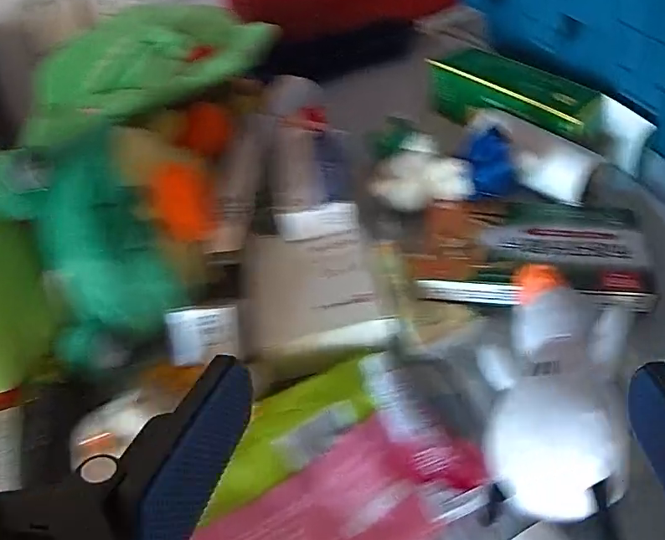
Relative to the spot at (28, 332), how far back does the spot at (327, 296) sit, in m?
0.057 meters
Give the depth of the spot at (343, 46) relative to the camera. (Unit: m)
0.549 meters
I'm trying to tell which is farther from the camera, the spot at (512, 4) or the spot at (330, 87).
the spot at (330, 87)
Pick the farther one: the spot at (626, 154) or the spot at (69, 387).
the spot at (626, 154)
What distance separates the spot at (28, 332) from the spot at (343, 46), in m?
0.457 meters
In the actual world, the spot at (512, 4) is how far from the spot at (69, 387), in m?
0.452 meters
